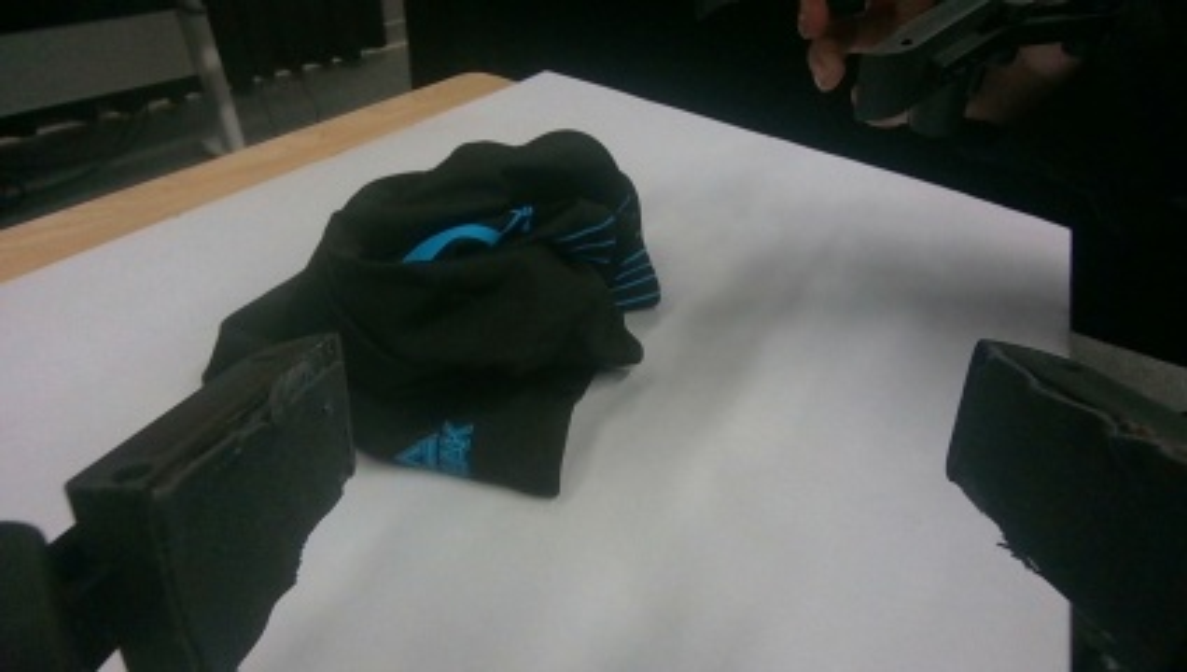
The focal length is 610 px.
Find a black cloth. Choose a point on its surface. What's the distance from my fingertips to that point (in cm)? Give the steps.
Where the fingertips would meet: pixel (645, 376), depth ~ 11.4 cm
Black cloth: pixel (477, 273), depth ~ 23.7 cm
Ahead = object depth - fingertip depth = 23.7 - 11.4 = 12.3 cm
Right of the fingertips ~ -5.5 cm
Down from the fingertips ~ -3.2 cm
Distance = sqrt(ahead**2 + right**2 + down**2) = sqrt(12.3**2 + (-5.5)**2 + (-3.2)**2) = 13.8 cm
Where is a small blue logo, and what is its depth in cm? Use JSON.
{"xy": [438, 455], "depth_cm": 24.4}
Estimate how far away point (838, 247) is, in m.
0.414
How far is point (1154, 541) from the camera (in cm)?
5.9
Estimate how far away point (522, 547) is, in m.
0.229
